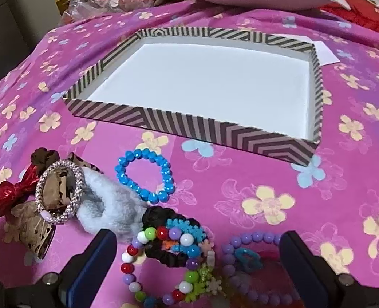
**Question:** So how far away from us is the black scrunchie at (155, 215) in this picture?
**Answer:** 16.3 cm

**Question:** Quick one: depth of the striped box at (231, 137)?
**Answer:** 21.1 cm

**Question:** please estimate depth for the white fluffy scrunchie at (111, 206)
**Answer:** 15.1 cm

